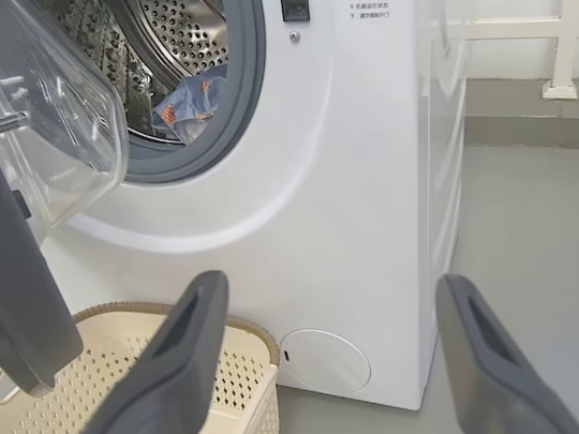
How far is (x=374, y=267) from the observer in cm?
47.4

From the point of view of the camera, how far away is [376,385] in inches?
21.99

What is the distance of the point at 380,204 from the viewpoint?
1.432ft

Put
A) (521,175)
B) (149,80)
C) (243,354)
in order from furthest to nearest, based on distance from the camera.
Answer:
(521,175), (149,80), (243,354)

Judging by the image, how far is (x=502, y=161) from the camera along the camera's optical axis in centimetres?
107.5

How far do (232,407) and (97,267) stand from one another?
0.738 feet

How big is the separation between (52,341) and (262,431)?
28.1 centimetres

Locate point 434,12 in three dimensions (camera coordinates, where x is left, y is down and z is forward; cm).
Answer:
(-11.8, -16.5, 41.3)

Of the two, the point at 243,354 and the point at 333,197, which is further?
the point at 243,354

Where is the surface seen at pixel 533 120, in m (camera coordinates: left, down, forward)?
(-0.510, -0.199, 1.061)

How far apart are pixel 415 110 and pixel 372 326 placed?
8.95 inches

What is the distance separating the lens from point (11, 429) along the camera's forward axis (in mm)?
544

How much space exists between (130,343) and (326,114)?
38.8 cm

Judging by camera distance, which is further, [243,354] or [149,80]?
[149,80]

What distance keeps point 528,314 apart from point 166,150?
51.3 cm

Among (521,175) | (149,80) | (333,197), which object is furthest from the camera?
(521,175)

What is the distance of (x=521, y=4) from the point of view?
1.05 metres

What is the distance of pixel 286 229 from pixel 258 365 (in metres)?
0.17

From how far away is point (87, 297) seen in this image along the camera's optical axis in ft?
2.17

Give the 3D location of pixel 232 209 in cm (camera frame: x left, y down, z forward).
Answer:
(5.5, -0.7, 51.9)

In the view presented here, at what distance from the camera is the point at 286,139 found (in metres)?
0.45

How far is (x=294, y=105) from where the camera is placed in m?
0.43
